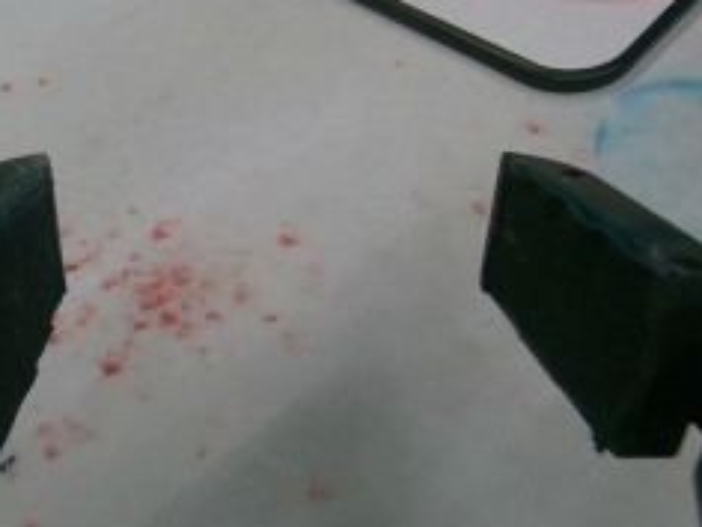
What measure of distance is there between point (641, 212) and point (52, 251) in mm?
86

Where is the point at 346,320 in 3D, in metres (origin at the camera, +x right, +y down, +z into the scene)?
(-0.002, 0.012, 0.143)

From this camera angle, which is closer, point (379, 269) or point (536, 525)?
point (536, 525)

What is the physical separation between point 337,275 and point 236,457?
46 millimetres

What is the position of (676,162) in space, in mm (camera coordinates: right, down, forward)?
(74, -24, 164)

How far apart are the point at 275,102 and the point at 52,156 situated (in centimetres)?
6.5

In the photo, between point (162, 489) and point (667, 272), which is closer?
point (667, 272)

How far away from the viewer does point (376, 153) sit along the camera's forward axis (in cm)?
16.7

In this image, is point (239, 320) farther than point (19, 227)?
Yes

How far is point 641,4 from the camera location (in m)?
0.19

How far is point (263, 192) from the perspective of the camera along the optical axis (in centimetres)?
16.2

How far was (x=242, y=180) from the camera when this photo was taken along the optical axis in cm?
16.4

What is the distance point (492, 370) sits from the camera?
13.8 centimetres

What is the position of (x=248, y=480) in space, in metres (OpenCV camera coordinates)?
(-0.020, 0.042, 0.126)

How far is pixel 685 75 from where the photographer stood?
6.99 inches

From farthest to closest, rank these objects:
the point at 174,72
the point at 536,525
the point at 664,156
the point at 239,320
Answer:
the point at 174,72 > the point at 664,156 > the point at 239,320 > the point at 536,525

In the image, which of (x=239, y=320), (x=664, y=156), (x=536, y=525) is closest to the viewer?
(x=536, y=525)

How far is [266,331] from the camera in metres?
0.14

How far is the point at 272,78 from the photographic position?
0.600 feet

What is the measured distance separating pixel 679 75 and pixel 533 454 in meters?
0.11

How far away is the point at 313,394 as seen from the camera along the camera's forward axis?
5.30 inches

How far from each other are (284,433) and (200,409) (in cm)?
1.8

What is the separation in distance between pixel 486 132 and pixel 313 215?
0.163 ft
